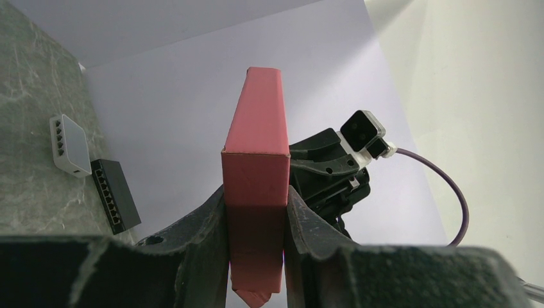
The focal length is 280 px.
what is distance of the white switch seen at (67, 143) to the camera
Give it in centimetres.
approximately 47.7 centimetres

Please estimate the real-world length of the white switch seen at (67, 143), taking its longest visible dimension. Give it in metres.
approximately 0.114 metres

